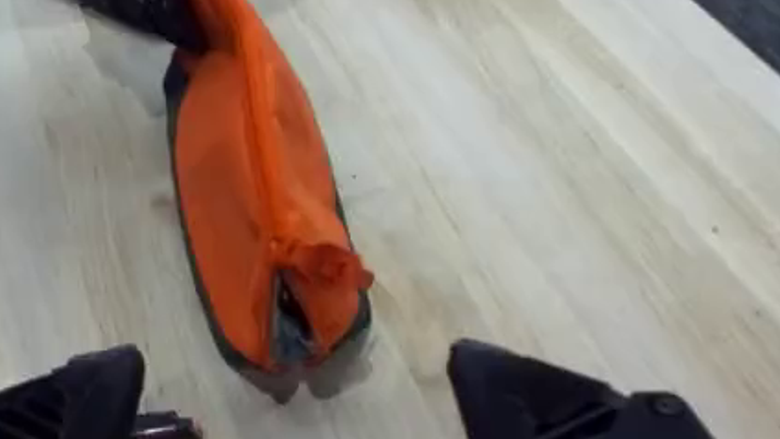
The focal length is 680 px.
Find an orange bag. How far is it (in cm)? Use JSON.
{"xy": [281, 275], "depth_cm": 26.8}
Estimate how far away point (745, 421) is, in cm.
31.0
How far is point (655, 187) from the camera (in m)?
0.384
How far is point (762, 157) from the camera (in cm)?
39.5
